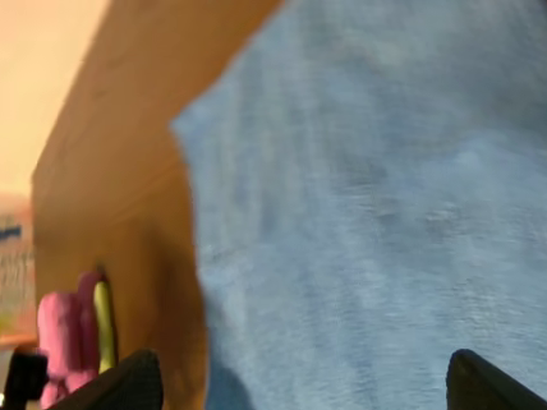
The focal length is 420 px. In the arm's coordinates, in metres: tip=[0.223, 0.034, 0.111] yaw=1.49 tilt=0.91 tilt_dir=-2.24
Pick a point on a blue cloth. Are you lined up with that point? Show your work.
Blue cloth: pixel (423, 225)
Where the gripper would land if lowered vertically: (509, 315)
Gap right in the picture ≈ -0.041 m
Gap up in the picture ≈ 0.039 m
Picture right, in the arm's axes = (cos(yaw), sin(yaw)) = (cos(1.49), sin(1.49)) = (0.081, 0.997)
Picture up, in the arm's axes = (-sin(yaw), cos(yaw)) = (-0.997, 0.081)
Move = gap right × picture right + gap up × picture up = -0.041 × (0.081, 0.997) + 0.039 × (-0.997, 0.081) = (-0.042, -0.038) m
Target = tip + move = (0.223, 0.034) + (-0.042, -0.038) = (0.181, -0.004) m
Distance to move = √((-0.042)² + (-0.038)²) = 0.057 m
Lined up (within 0.02 m)? 0.057 ≥ 0.02, so no
